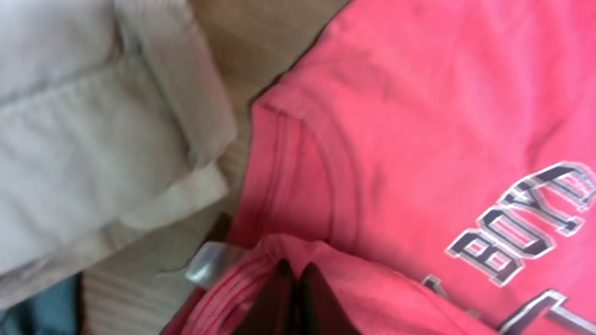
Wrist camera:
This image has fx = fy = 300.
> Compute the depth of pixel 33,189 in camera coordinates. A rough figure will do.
Somewhere near 8 centimetres.
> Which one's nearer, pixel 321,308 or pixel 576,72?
Looks like pixel 321,308.
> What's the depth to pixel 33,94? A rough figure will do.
7 centimetres, roughly.
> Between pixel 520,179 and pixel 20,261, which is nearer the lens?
That's pixel 20,261.
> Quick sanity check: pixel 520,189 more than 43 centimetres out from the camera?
No.
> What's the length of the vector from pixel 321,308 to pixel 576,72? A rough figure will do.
About 22 centimetres apart.
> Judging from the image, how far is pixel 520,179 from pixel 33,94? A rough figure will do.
Just about 23 centimetres.
